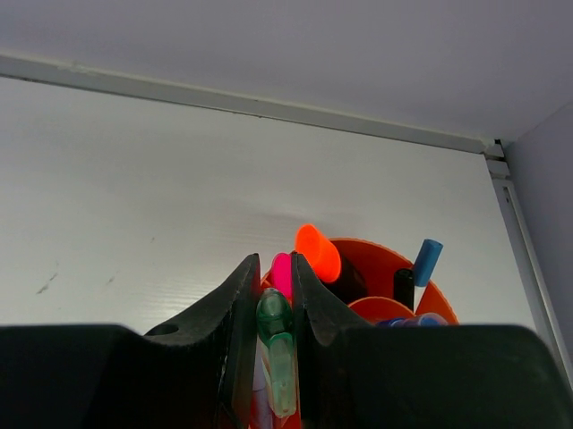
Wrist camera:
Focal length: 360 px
Seen from the camera, of point 148,144 and point 348,264 the further one is point 148,144.
The distance from the camera to point 152,31 is 33.0 centimetres.
Point 17,236 and point 348,264 sit about 25.0 centimetres from each other.
Between point 346,100 and point 162,12, the one lying at greater depth is point 346,100.
From the viewpoint of this photo, point 17,236 is 26.8 centimetres away.
